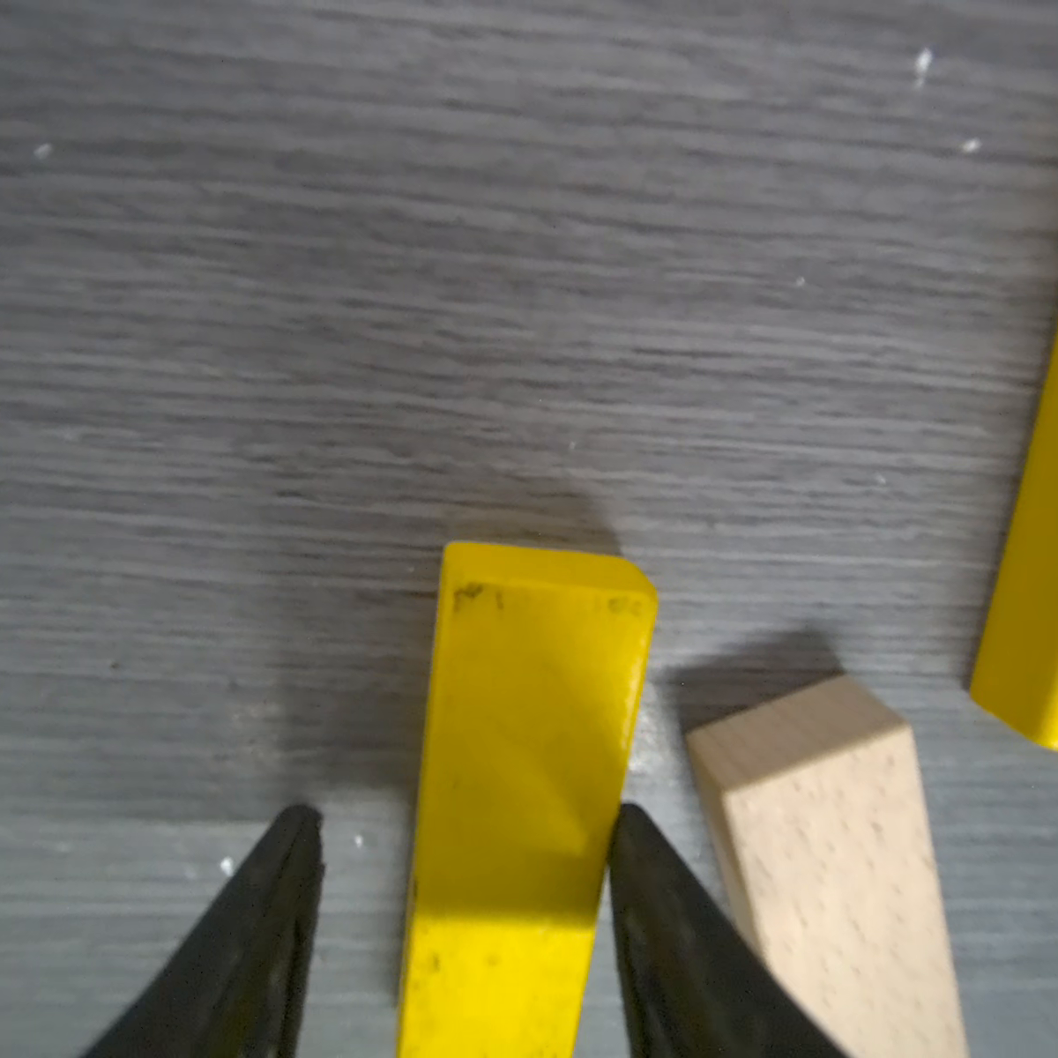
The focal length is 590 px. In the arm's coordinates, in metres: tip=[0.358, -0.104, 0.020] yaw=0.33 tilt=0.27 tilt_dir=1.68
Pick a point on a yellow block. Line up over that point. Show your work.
Yellow block: pixel (522, 780)
Spot straight below the gripper: (450, 842)
Gap right in the image: about 0.009 m
Gap up in the image: about 0.020 m
Image right, in the arm's axes = (cos(yaw), sin(yaw)) = (cos(0.33), sin(0.33)) = (0.946, 0.324)
Image up, in the arm's axes = (-sin(yaw), cos(yaw)) = (-0.324, 0.946)
Move = gap right * image right + gap up * image up = 0.009 * (0.946, 0.324) + 0.020 * (-0.324, 0.946) = (0.002, 0.022) m
New position = tip + move = (0.358, -0.104) + (0.002, 0.022) = (0.360, -0.082) m
Length of the move = sqrt(0.002^2 + 0.022^2) = 0.022 m
Lined up already (within 0.02 m)? 0.022 >= 0.02, so no
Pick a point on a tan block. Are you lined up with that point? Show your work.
Tan block: pixel (825, 869)
Spot straight below the gripper: (450, 842)
Gap right in the image: about 0.053 m
Gap up in the image: about 0.004 m
Image right, in the arm's axes = (cos(yaw), sin(yaw)) = (cos(0.33), sin(0.33)) = (0.946, 0.324)
Image up, in the arm's axes = (-sin(yaw), cos(yaw)) = (-0.324, 0.946)
Move = gap right * image right + gap up * image up = 0.053 * (0.946, 0.324) + 0.004 * (-0.324, 0.946) = (0.049, 0.021) m
New position = tip + move = (0.358, -0.104) + (0.049, 0.021) = (0.407, -0.083) m
Length of the move = sqrt(0.049^2 + 0.021^2) = 0.053 m
Lined up (within 0.02 m)? 0.053 >= 0.02, so no
